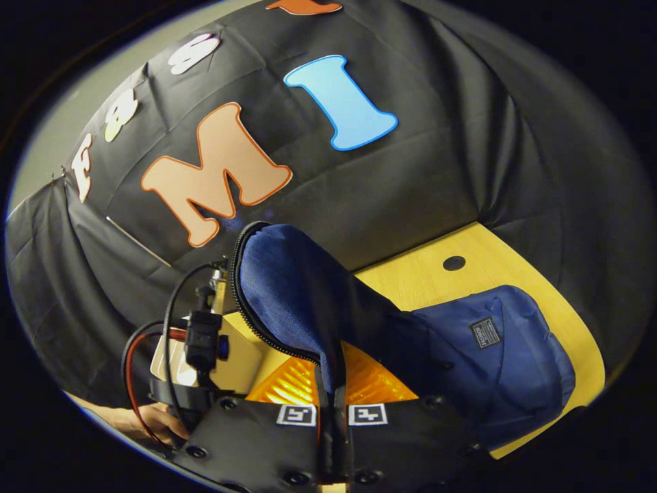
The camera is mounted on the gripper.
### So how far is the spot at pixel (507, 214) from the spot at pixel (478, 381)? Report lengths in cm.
approx 48.7 cm

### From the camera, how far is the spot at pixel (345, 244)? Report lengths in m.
The spot at pixel (345, 244) sits about 0.526 m away.

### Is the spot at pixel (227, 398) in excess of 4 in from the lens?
no

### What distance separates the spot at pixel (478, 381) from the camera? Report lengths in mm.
Approximately 168 mm.

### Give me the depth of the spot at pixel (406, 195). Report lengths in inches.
The depth is 17.7 in.

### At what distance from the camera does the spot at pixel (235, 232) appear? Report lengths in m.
0.521 m or so.

